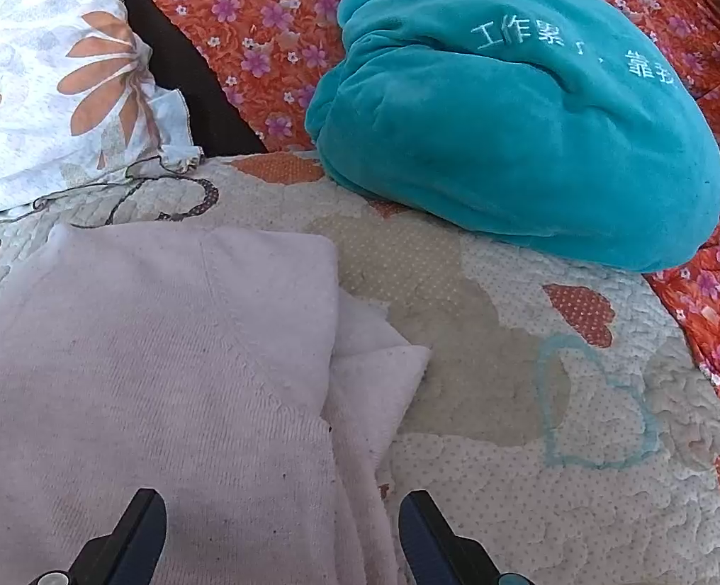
### Order the point at (200,394) and the point at (239,311) by distance to the camera: which is closest?
point at (200,394)

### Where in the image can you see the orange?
not in the image

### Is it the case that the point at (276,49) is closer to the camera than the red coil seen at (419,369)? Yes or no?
not in view

### How much distance separates the camera from the pink garment seen at (147,418)? In millimeters, please. No need to be exact. Number only.
130

